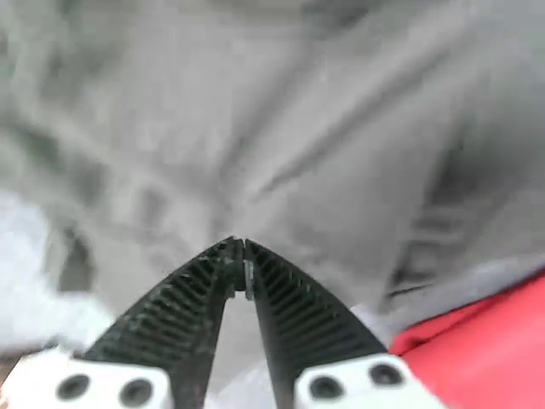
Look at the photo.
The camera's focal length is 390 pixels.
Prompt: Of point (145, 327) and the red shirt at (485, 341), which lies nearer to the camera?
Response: point (145, 327)

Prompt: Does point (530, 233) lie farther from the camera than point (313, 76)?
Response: yes

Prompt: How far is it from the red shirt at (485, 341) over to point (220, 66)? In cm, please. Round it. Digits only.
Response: 14

